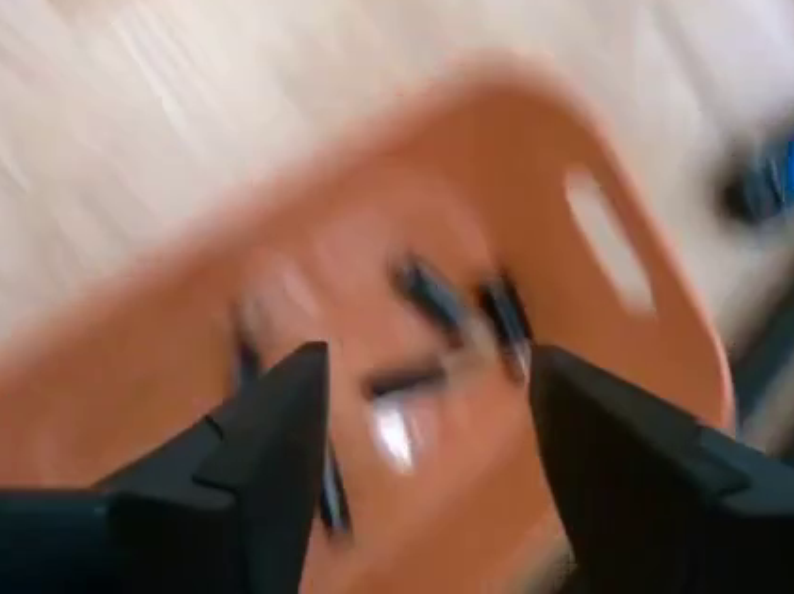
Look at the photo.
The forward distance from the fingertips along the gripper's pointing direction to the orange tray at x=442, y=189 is 14.1 cm.
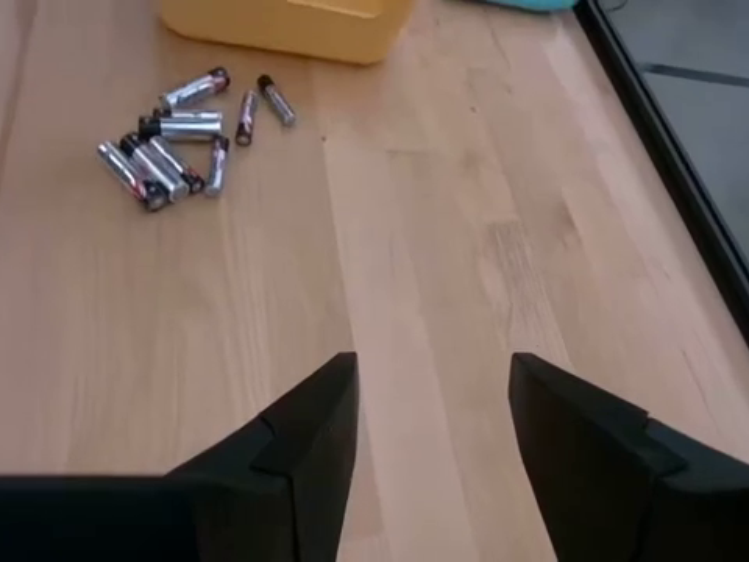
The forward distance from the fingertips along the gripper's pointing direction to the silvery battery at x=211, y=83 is 27.8 cm.
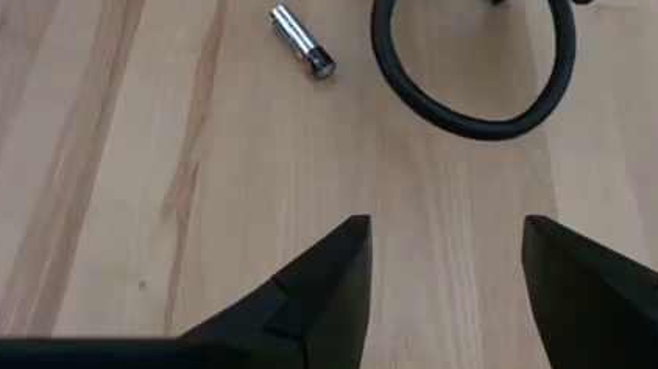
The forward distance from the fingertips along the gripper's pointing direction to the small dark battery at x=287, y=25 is 19.8 cm.
